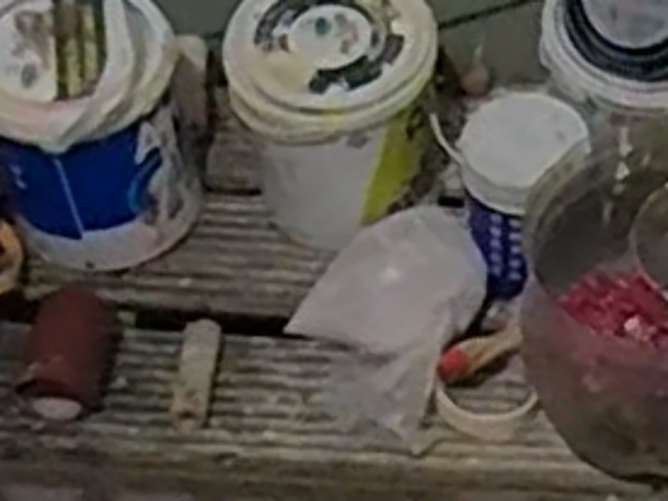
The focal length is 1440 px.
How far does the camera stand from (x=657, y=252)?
45.76 inches

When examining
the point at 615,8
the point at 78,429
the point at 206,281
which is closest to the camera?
the point at 615,8

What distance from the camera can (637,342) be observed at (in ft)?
3.463

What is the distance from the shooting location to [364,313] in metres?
1.176

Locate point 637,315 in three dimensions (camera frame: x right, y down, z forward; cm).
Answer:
(22.8, 4.8, 106.7)

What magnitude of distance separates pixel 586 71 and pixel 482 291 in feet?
0.663

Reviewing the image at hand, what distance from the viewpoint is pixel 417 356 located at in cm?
114.6

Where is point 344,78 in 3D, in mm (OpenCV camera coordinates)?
(10, -135, 1165)

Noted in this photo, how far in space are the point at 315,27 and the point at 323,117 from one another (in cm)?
7.8

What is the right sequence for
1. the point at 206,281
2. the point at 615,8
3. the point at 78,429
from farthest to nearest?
the point at 206,281
the point at 78,429
the point at 615,8

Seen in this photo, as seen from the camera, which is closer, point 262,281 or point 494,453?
point 494,453

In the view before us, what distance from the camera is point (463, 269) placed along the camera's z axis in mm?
1189

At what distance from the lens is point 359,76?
3.859ft

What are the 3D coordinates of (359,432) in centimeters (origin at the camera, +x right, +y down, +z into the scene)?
(2.0, 14.8, 117.8)

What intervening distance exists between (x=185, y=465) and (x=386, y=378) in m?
0.183

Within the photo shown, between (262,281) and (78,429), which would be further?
(262,281)

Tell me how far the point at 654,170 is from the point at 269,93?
0.310m

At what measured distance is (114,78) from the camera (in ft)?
3.778

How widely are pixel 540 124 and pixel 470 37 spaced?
0.710 feet

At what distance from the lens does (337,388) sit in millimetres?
1206

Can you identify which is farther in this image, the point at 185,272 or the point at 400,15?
the point at 185,272

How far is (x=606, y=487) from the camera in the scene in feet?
3.728

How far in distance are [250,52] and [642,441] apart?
1.456ft
